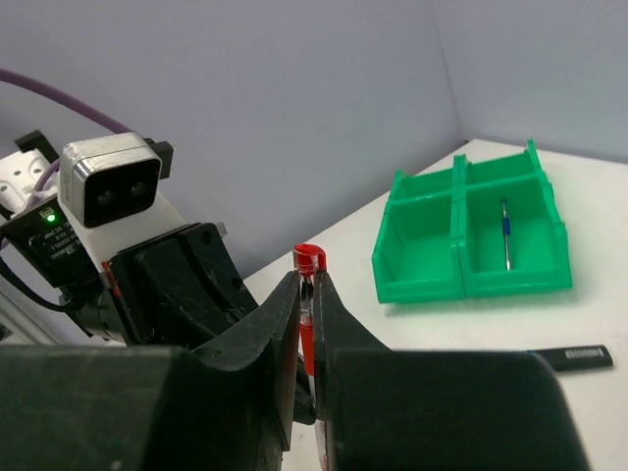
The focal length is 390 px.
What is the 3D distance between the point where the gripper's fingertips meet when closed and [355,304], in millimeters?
468

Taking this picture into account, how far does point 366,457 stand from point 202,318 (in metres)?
0.186

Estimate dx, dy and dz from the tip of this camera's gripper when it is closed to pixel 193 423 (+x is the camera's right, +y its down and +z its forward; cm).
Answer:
(-1.0, 0.4, -10.3)

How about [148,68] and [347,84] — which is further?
[347,84]

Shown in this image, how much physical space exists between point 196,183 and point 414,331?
1.600 ft

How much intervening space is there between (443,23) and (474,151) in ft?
0.929

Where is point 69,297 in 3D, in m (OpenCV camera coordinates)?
(-0.191, 0.049, 0.287)

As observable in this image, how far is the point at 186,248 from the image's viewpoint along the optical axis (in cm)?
21.8

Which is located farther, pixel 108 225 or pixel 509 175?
pixel 509 175

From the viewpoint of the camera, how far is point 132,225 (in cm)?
21.5

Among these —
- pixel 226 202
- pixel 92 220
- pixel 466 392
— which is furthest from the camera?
pixel 226 202

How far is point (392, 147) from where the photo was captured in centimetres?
89.2

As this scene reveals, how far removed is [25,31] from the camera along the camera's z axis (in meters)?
0.565

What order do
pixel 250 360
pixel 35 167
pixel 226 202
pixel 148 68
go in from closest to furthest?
1. pixel 250 360
2. pixel 35 167
3. pixel 148 68
4. pixel 226 202

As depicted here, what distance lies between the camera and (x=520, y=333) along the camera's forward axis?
1.473ft

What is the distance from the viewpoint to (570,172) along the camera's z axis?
66.3 cm

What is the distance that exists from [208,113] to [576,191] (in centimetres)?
64.6

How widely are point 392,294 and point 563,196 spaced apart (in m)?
0.336

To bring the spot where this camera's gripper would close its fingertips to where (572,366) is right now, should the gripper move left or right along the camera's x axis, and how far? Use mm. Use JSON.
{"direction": "right", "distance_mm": 257}

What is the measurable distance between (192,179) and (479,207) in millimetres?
516

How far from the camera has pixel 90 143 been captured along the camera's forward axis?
0.192 meters

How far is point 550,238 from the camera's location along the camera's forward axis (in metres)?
0.528

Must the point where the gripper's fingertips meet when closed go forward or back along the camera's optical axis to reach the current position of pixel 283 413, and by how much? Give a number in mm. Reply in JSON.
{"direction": "back", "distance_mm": 41}

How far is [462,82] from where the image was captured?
33.96 inches

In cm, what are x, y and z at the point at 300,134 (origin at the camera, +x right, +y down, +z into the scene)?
(-4.5, -20.2, 79.5)

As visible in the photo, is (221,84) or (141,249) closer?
(141,249)

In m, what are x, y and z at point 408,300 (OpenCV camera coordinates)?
(0.119, 0.094, 0.533)
